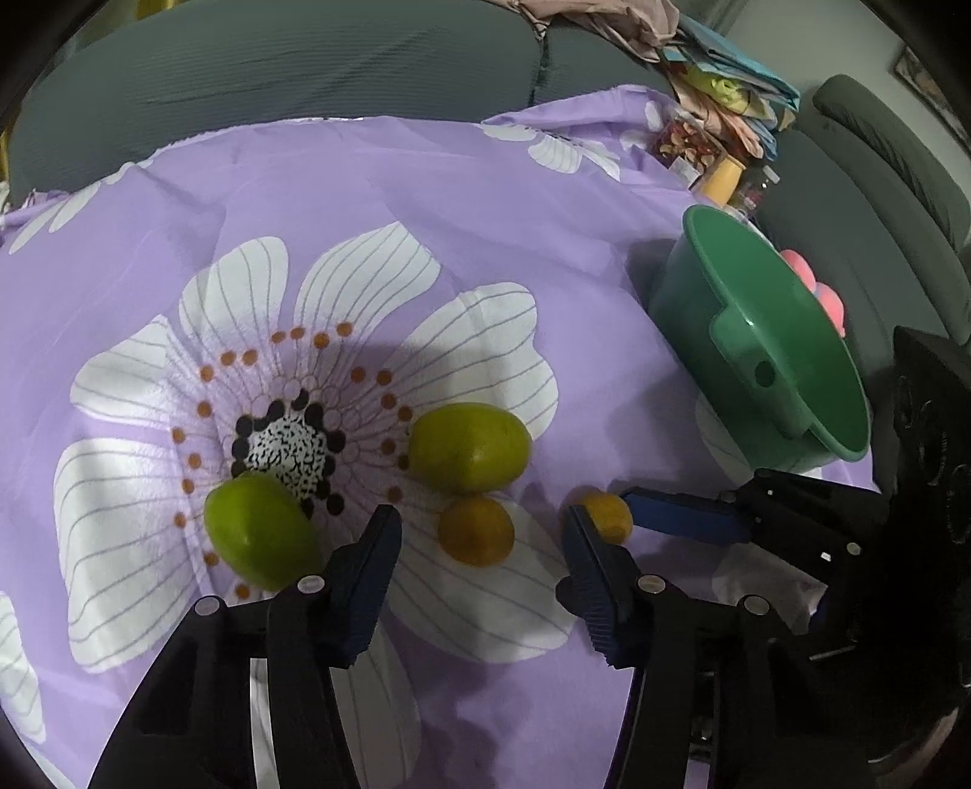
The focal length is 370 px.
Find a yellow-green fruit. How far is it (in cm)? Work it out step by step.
Position in the image: (463, 448)
Edges: (409, 448), (530, 448)
Span in the image = 530 - 409 = 121 px
Actual span ≈ 4.4 cm
Distance = focal length * actual span / span in the image = 370 * 4.4 / 121 = 13.5 cm
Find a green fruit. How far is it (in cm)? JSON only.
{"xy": [258, 527], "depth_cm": 9.3}
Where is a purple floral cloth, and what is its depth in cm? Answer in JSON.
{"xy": [271, 297], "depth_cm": 13.3}
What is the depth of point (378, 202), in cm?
19.8
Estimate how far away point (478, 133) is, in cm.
32.7
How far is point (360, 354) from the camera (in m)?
0.135
